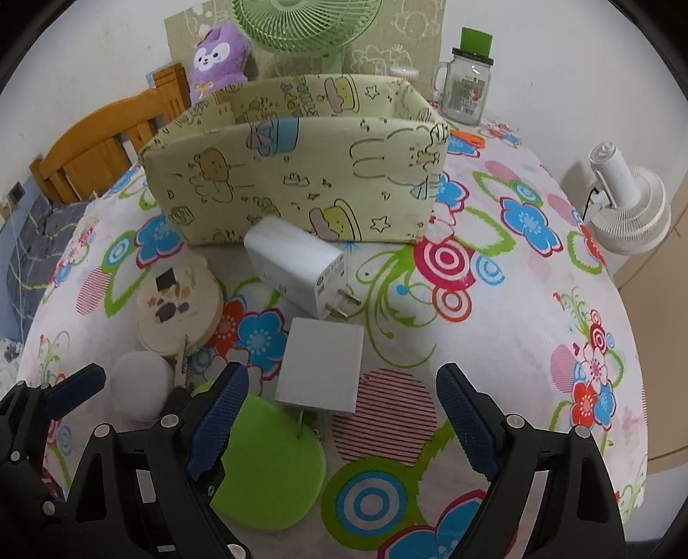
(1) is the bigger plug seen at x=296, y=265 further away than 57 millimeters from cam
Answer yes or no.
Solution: yes
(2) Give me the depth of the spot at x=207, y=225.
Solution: About 17.6 centimeters.
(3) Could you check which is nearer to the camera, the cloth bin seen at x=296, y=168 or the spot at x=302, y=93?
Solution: The cloth bin seen at x=296, y=168 is nearer the lens.
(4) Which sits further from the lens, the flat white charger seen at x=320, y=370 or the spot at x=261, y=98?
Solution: The spot at x=261, y=98 is further away.
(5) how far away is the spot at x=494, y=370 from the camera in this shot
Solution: I'd say 14.5 centimeters.
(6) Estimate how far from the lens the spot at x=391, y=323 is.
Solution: I'd estimate 16.4 centimeters.
